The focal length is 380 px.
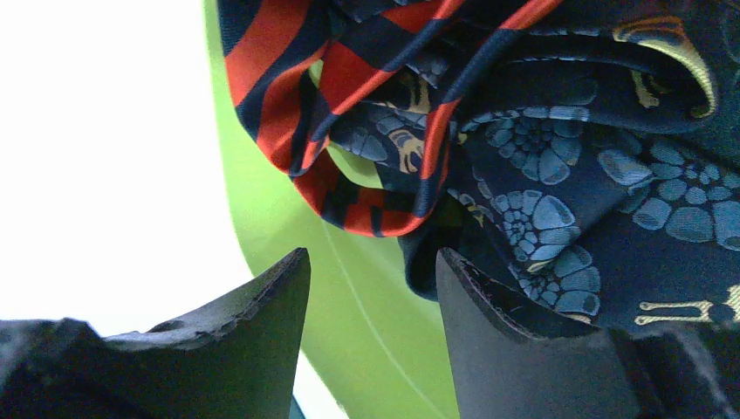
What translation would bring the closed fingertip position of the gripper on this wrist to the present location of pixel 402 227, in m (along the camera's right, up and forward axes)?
(0.015, 0.010, 0.028)

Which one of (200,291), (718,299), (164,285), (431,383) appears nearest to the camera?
(718,299)

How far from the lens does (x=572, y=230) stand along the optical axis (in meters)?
0.12

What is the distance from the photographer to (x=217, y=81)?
214mm

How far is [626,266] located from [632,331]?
21mm

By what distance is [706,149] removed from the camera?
0.10 meters

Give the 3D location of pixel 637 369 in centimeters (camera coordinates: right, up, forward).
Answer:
(2.8, -1.7, 4.0)

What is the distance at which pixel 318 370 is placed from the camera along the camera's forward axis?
21.4cm

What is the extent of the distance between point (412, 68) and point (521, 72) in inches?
1.85

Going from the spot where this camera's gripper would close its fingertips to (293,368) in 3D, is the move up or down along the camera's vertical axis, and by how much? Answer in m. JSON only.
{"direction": "down", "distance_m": 0.033}

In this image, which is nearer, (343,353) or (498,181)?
(498,181)

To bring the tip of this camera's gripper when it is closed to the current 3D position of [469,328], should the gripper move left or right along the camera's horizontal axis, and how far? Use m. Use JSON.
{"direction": "right", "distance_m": 0.026}

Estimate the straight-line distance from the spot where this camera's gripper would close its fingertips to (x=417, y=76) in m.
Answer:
0.08

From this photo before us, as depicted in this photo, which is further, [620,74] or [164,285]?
[164,285]

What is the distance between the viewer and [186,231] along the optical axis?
0.36 meters

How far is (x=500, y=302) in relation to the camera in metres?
0.09

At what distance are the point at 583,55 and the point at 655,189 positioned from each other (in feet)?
0.15

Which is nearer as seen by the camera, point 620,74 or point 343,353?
point 620,74

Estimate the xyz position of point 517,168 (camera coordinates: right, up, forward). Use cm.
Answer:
(5.3, 1.5, 13.8)

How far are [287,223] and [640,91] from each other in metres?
0.22

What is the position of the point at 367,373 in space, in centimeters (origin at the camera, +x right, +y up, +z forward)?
(-0.3, -9.3, 21.4)

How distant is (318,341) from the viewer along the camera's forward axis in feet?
0.74

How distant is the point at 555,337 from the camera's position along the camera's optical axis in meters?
0.06

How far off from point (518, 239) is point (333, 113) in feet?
0.29

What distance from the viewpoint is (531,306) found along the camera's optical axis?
0.282 feet

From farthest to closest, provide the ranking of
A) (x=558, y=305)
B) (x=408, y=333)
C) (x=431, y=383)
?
(x=408, y=333)
(x=431, y=383)
(x=558, y=305)
